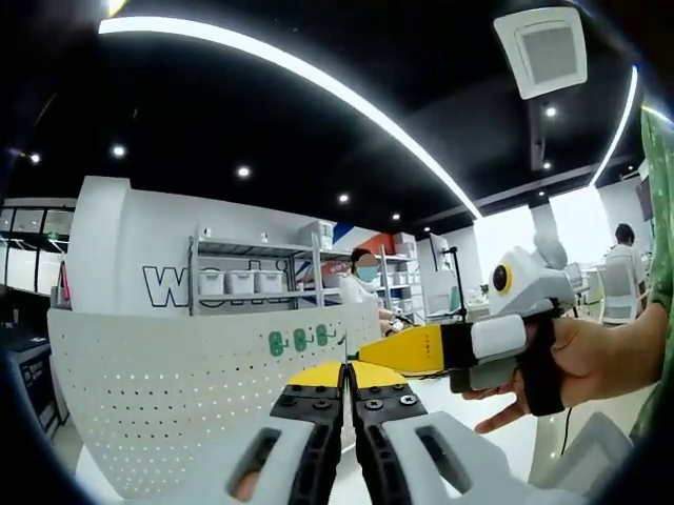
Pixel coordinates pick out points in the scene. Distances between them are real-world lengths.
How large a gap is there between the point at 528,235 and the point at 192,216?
692.2 centimetres

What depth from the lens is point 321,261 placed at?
3.595m

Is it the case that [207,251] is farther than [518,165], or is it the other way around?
[518,165]

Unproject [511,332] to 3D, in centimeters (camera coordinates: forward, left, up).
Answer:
(8.9, -9.0, -4.0)

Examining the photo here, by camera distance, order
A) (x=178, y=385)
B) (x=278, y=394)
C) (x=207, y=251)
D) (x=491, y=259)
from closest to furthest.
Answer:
(x=178, y=385) → (x=278, y=394) → (x=207, y=251) → (x=491, y=259)

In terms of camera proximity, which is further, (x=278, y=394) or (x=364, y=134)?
(x=364, y=134)

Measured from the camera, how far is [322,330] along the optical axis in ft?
1.404

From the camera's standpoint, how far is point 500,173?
10.668ft

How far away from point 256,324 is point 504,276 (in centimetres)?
34.7

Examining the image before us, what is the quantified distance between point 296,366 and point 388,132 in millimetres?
2066

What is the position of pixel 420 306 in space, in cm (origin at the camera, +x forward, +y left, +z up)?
(478.7, -178.6, -111.8)

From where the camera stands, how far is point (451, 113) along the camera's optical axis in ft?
6.536

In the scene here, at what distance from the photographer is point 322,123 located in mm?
2164

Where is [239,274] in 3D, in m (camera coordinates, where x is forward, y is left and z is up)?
(2.102, 1.049, -0.167)

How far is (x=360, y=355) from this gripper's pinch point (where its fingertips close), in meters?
0.015

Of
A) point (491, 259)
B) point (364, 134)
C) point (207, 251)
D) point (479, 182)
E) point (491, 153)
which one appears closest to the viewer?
point (207, 251)

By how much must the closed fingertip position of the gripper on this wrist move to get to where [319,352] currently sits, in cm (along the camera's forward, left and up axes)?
(28.7, 4.3, -13.8)

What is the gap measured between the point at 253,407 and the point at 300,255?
292.8 centimetres

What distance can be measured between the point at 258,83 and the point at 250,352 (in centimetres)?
218.8

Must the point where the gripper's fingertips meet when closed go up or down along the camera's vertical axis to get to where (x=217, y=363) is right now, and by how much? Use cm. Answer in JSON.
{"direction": "down", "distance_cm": 11.1}

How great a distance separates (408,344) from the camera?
11.1cm

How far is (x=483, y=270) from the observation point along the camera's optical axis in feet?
16.578

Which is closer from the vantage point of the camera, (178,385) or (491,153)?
(178,385)

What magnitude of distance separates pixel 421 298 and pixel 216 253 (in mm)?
4308

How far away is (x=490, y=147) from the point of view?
256.5 cm

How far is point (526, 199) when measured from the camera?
413.4 cm

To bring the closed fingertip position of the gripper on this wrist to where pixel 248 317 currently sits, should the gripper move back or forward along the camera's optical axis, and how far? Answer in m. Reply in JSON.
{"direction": "forward", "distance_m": 0.204}
